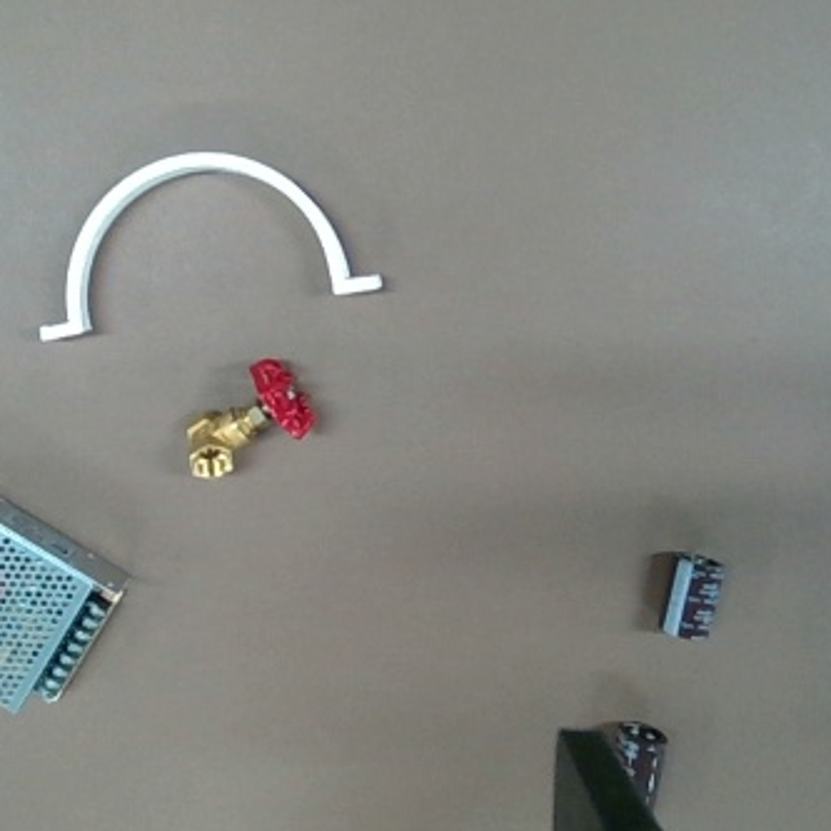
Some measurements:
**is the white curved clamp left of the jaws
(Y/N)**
Y.

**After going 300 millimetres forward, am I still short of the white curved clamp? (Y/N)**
Y.

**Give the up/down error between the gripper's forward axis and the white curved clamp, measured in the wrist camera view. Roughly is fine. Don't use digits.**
One hundred seventy-three millimetres up.

